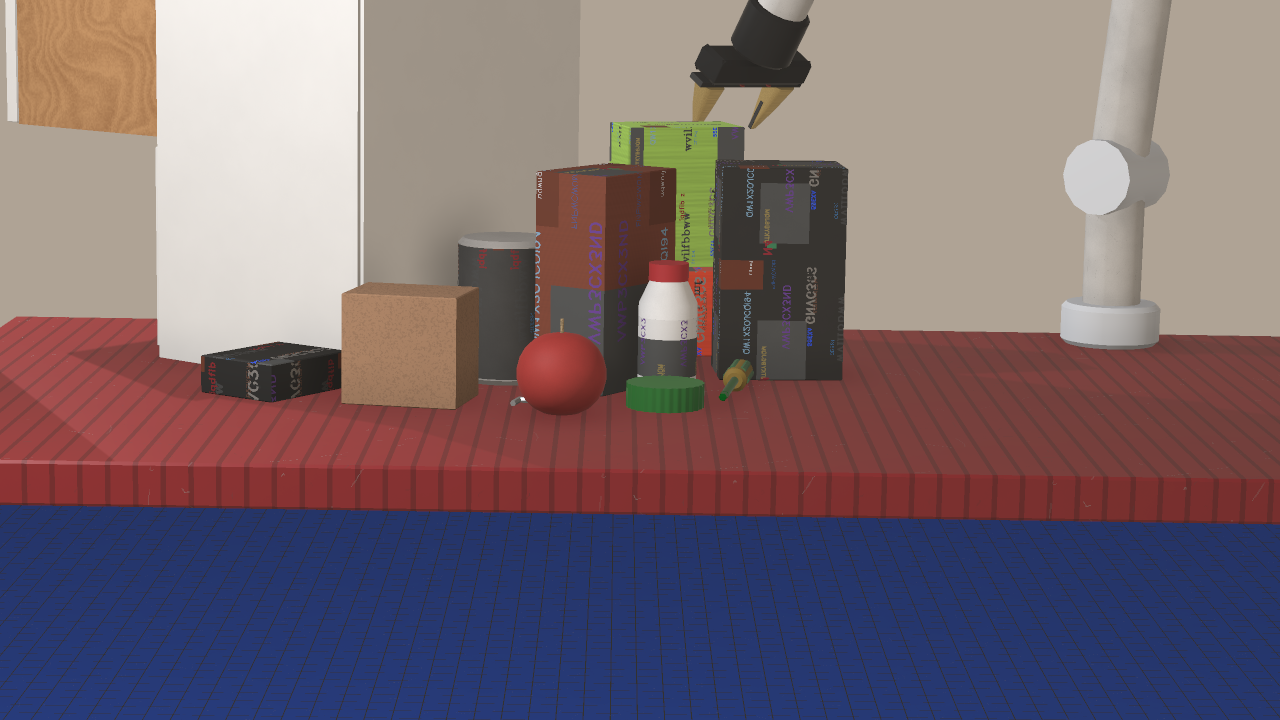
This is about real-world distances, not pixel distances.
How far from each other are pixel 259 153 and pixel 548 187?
229 mm

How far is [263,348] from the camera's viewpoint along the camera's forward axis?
6.843ft

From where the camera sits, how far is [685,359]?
81.23 inches

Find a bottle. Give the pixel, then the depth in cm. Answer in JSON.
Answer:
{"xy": [667, 322], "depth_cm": 205.4}

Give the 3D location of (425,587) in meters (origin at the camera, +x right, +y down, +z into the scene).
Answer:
(-0.379, 0.402, 4.899)

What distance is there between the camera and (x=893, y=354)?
228.7cm

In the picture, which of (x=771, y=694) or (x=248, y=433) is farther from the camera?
(x=771, y=694)

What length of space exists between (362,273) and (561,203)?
0.158m

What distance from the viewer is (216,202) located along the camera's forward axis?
84.65 inches

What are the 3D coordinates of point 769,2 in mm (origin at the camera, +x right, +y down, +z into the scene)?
(118, -325, 2516)

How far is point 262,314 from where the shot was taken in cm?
213.4

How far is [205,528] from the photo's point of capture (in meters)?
5.328

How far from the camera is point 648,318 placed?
2.060 meters

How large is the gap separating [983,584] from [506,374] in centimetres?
300.3

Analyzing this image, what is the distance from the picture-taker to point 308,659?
14.504 feet

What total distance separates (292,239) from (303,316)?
0.059 metres

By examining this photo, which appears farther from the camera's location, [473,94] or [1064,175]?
[1064,175]

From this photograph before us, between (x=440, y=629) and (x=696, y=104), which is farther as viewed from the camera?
(x=440, y=629)
